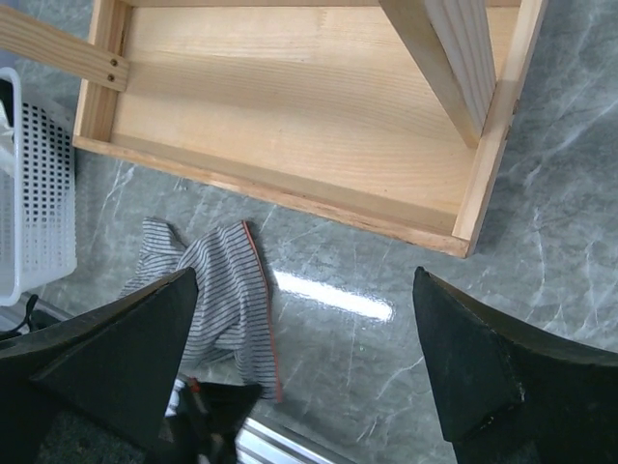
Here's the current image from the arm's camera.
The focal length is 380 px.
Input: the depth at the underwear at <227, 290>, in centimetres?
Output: 48.7 cm
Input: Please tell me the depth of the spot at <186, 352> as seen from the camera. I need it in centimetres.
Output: 51.3 cm
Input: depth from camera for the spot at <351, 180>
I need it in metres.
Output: 0.399 m
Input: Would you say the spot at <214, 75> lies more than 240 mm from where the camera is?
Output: Yes
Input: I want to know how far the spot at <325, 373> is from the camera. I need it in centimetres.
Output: 42.2 cm
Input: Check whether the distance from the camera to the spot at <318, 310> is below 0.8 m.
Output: Yes
